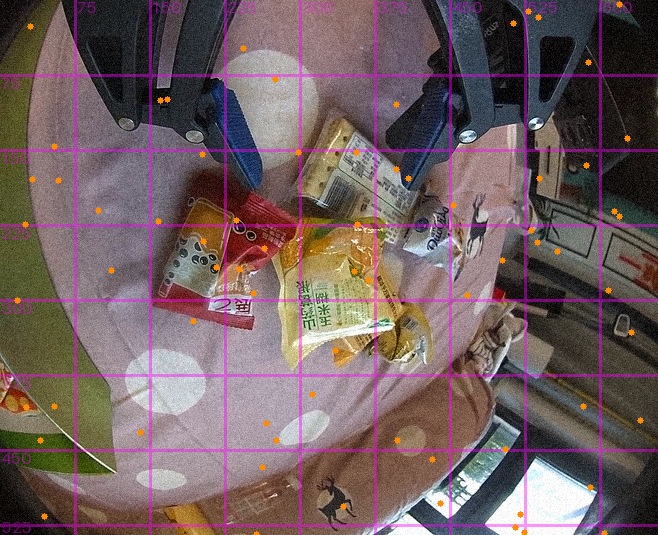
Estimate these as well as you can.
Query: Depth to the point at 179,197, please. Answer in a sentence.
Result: Judging by eye, the point at 179,197 is 11.0 centimeters from the camera.
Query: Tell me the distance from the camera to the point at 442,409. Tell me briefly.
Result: The point at 442,409 sits 43.3 centimeters from the camera.
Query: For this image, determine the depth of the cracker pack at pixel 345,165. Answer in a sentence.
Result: From where the picture was taken, the cracker pack at pixel 345,165 is about 14.5 centimeters away.
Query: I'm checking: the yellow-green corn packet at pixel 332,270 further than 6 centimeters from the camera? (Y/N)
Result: Y
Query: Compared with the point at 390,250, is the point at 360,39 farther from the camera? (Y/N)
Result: N
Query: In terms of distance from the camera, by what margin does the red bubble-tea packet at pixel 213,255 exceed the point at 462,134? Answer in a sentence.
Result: The camera's distance to the red bubble-tea packet at pixel 213,255 is greater than its distance to the point at 462,134 by 4.4 centimeters.
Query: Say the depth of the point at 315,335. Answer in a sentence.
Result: The point at 315,335 has a depth from the camera of 15.3 centimeters.
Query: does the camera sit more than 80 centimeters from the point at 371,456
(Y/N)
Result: N
